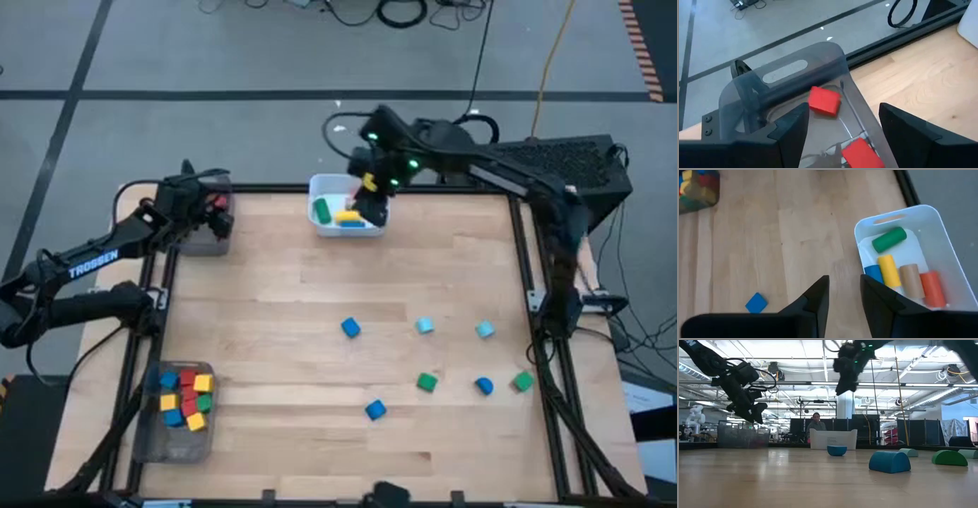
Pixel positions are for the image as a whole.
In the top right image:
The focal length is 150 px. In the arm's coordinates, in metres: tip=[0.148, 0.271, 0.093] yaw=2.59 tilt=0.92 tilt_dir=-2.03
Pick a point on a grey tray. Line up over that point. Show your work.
Grey tray: at (796, 70)
Where the gripper would land: (847, 141)
Error right in the image: about -0.058 m
Error up in the image: about 0.077 m
Image right, in the arm's axes = (cos(yaw), sin(yaw)) = (cos(2.59), sin(2.59)) = (-0.852, 0.524)
Image up, in the arm's axes = (-sin(yaw), cos(yaw)) = (-0.524, -0.852)
Move = error right * image right + error up * image up = -0.058 * (-0.852, 0.524) + 0.077 * (-0.524, -0.852) = (0.009, -0.096) m
Target = tip + move = (0.148, 0.271) + (0.009, -0.096) = (0.157, 0.175) m
Distance to move = sqrt(0.009^2 + (-0.096)^2) = 0.096 m
Lined up to begin with (within 0.02 m)? 0.096 >= 0.02, so no
